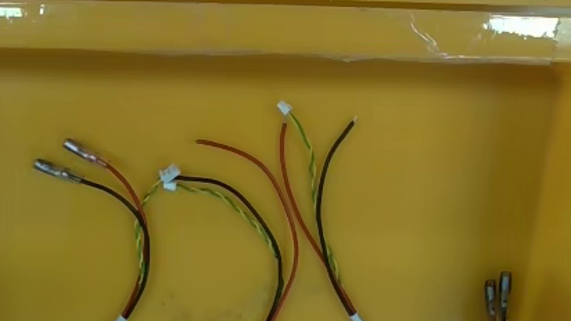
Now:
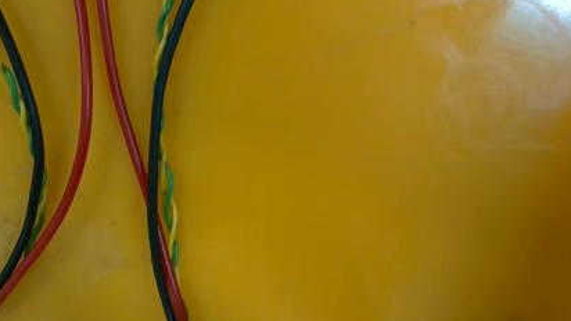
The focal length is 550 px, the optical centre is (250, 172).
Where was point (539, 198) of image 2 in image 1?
[480, 214]
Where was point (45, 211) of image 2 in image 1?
[284, 277]
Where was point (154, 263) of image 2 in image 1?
[333, 285]
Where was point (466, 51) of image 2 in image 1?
[431, 169]
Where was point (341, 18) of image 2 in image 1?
[380, 172]
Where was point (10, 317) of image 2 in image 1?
out of view
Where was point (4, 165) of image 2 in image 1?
[264, 264]
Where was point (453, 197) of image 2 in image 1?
[445, 224]
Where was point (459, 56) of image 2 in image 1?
[429, 172]
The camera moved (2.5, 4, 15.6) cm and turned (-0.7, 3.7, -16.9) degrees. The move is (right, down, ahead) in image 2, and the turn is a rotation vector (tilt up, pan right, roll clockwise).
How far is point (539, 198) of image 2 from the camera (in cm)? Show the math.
In image 1: (480, 214)
Lens distortion: small
With the camera's turn undone = (480, 214) rotated by (0.7, -3.7, 16.9) degrees = (419, 265)
Disparity in x = 419 - 539 = -120 px
Pixels from centre = 419 - 250 = 169 px
Depth = (focal length * move right - pixels from centre * move ahead) / disparity = (550 * 2.5 - 169 * 15.6) / (-120) = (1375 - 2636.4) / (-120) = -1261.4 / (-120) = 10.5 cm
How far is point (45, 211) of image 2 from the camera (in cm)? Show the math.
In image 1: (284, 277)
Lens distortion: small
With the camera's turn undone = (284, 277) rotated by (0.7, -3.7, 16.9) degrees = (218, 270)
Disparity in x = 218 - 45 = 173 px
Pixels from centre = 218 - 250 = -32 px
Depth = (focal length * move right - pixels from centre * move ahead) / disparity = (550 * 2.5 - (-32) * 15.6) / 173 = (1375 - (-499.2)) / 173 = 1874.2 / 173 = 10.8 cm
